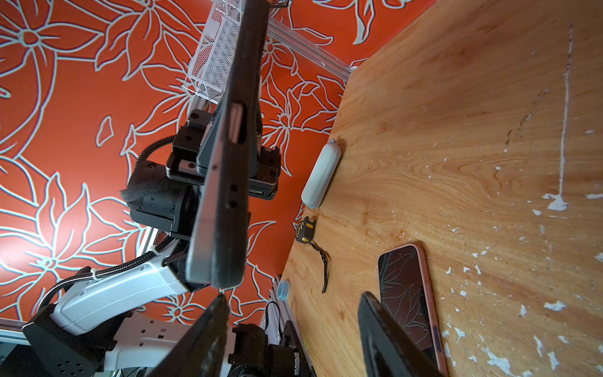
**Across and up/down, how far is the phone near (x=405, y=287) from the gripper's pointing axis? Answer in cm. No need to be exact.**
Right 14 centimeters, down 14 centimeters

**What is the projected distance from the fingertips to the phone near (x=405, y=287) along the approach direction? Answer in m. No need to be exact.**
0.12 meters

